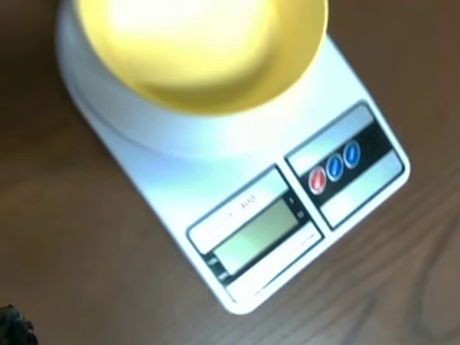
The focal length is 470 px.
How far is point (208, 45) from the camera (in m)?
0.261
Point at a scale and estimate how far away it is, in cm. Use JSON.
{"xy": [258, 181], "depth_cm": 27.6}
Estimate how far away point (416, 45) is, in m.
0.339
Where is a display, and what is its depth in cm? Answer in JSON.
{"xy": [261, 233], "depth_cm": 27.6}
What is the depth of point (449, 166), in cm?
33.2
